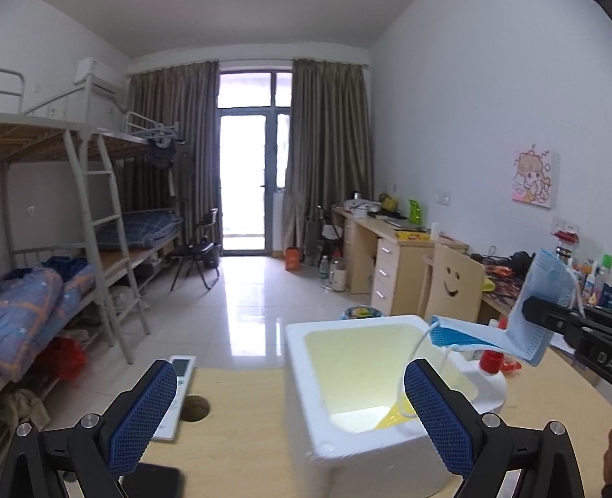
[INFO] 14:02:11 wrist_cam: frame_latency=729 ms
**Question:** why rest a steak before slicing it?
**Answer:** Resting lets the juices settle so less runs out when you cut it.

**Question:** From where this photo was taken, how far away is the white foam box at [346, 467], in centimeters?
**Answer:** 14 cm

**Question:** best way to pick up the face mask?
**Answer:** Pinch it gently by an edge

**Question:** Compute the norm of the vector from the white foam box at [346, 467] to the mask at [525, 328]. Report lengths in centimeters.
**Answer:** 17 cm

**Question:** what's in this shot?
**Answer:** A dorm-style room with bunk beds on the left and desks on the right, seen over a wooden tabletop where a gripper is working around an open white box.

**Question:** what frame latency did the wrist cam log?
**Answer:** 729 ms

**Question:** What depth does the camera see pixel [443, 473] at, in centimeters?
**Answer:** 18 cm

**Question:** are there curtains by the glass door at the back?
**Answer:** Yes, curtains hang on both sides of the door.

